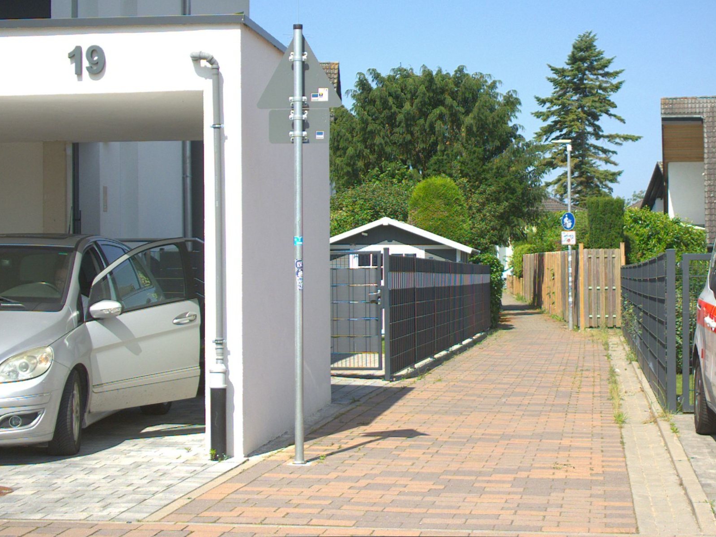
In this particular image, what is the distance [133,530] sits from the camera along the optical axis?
26.1ft

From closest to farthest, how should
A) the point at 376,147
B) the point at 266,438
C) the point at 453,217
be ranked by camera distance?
the point at 266,438 → the point at 453,217 → the point at 376,147

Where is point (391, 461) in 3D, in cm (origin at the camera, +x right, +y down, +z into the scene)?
(24, 136, 1085)

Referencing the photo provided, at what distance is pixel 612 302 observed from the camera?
116ft

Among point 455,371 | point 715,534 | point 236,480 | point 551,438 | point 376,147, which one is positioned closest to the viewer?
point 715,534

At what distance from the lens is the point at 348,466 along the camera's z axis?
10.5 metres

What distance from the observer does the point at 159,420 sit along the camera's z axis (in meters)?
13.1

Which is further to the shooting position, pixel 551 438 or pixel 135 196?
pixel 135 196

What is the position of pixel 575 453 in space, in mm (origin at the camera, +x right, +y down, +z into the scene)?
(1614, 1369, 11367)

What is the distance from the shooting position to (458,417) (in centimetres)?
1399

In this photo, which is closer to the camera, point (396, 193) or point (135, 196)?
point (135, 196)

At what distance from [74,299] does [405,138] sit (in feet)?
116

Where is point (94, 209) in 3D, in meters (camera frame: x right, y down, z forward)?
(-2.88, -0.64, 16.78)

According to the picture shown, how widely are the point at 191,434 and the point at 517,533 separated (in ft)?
15.5

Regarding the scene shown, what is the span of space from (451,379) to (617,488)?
904 centimetres

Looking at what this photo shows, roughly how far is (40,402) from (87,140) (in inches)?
202

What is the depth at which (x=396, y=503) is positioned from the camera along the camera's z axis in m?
8.86

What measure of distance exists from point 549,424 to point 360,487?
4.31 meters

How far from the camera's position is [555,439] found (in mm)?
12406

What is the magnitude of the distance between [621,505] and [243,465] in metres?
2.80

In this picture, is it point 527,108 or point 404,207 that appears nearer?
point 404,207

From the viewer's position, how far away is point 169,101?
36.8 feet

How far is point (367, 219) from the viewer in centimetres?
3851
